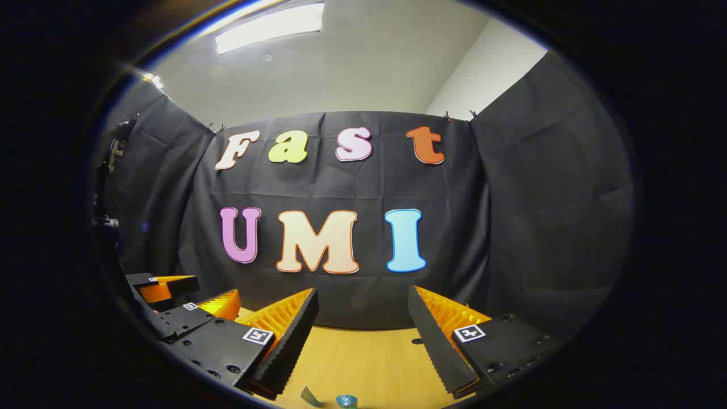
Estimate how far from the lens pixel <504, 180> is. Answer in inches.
28.5 in

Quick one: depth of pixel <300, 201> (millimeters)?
839 mm

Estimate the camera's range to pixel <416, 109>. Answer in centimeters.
221.8 cm

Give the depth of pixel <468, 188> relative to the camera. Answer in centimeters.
85.0 cm

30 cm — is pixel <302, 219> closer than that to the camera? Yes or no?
no

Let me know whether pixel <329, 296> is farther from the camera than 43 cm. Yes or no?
yes

